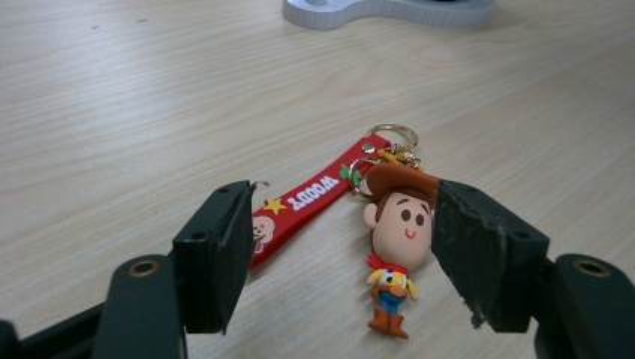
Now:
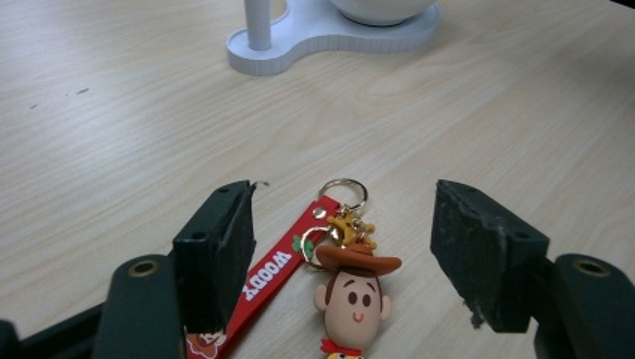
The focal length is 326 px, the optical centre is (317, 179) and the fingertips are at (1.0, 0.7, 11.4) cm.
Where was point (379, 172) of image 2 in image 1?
[428, 125]
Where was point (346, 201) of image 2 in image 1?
[396, 142]
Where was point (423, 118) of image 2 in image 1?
[474, 85]
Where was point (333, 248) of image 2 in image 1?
[389, 166]
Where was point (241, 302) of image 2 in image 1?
[288, 211]
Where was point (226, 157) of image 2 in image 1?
[277, 92]
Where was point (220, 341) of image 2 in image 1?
[267, 239]
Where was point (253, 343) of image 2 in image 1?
[296, 253]
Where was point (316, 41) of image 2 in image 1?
[371, 4]
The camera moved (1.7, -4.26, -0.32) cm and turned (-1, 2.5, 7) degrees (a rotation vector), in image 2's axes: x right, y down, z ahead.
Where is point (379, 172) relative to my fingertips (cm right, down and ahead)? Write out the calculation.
In image 1: (428, 125)
Lens distortion: small
Corrected for the turn = (428, 125) rotated by (1, -2.5, -7) degrees = (405, 108)
Parallax in y = 108 - 172 = -64 px
Pixels from centre = 108 - 179 = -71 px
Depth = (focal length * move down - pixels from centre * move ahead) / parallax = (326 * (-4.26) - (-71) * (-0.32)) / (-64) = (-1388.76 - 22.72) / (-64) = -1411.48 / (-64) = 22.1 cm
Right of the camera = (x - centre x) * depth / focal length = (379 - 317) * 22.1 / 326 = 4.2 cm
Down from the camera = (y - centre y) * depth / focal length = (172 - 179) * 22.1 / 326 = -0.5 cm
Offset = (right, down, depth) - fingertips = (4.2, -0.5, 22.1) - (1.0, 0.7, 11.4) = (3.2, -1.2, 10.7) cm
Between the fingers? no
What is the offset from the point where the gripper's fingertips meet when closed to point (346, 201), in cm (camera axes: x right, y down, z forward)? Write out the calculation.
In image 1: (396, 142)
Lens distortion: small
Corrected for the turn = (396, 142) rotated by (1, -2.5, -7) degrees = (376, 128)
Parallax in y = 128 - 201 = -73 px
Pixels from centre = 128 - 179 = -51 px
Depth = (focal length * move down - pixels from centre * move ahead) / parallax = (326 * (-4.26) - (-51) * (-0.32)) / (-73) = (-1388.76 - 16.32) / (-73) = -1405.08 / (-73) = 19.2 cm
Right of the camera = (x - centre x) * depth / focal length = (346 - 317) * 19.2 / 326 = 1.7 cm
Down from the camera = (y - centre y) * depth / focal length = (201 - 179) * 19.2 / 326 = 1.3 cm
Offset = (right, down, depth) - fingertips = (1.7, 1.3, 19.2) - (1.0, 0.7, 11.4) = (0.7, 0.6, 7.8) cm
Between the fingers? no
